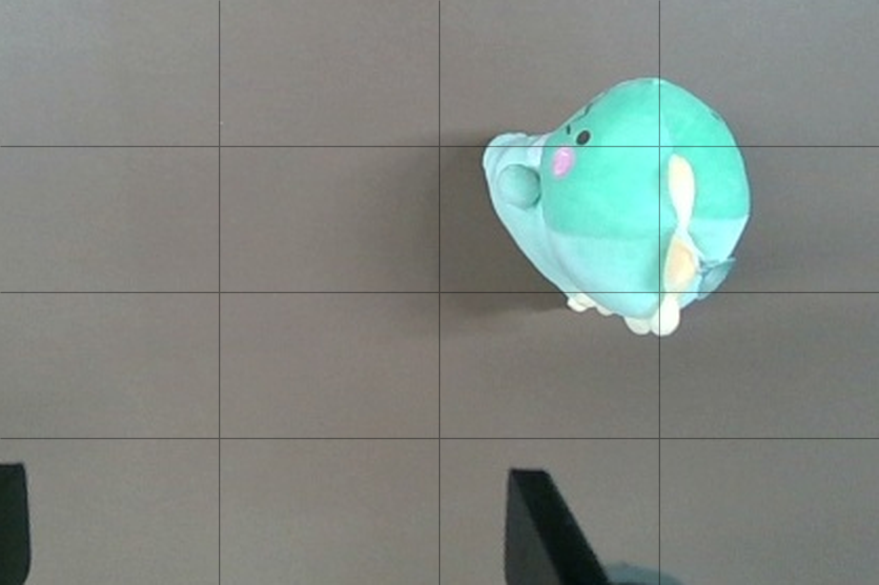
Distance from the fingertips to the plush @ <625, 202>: 29.0 cm.
